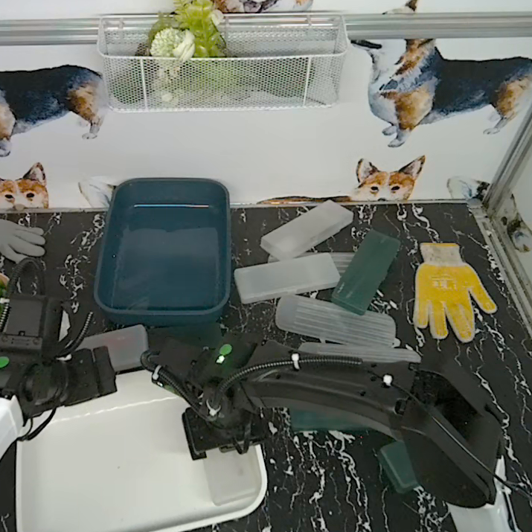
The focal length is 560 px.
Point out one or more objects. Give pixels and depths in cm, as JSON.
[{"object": "clear pencil case", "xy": [290, 236], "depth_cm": 113.9}, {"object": "teal plastic storage box", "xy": [164, 250], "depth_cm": 115.9}, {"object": "dark green case upright", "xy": [368, 275], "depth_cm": 107.8}]
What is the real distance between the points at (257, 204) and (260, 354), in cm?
70.3
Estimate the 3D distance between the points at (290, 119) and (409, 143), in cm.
26.1
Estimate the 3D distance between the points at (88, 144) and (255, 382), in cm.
73.5
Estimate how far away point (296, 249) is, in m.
1.132
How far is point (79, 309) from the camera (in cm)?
107.5
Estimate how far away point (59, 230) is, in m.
1.215
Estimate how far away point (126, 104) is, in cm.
92.0
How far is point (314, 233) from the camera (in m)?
1.140
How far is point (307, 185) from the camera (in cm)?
125.1
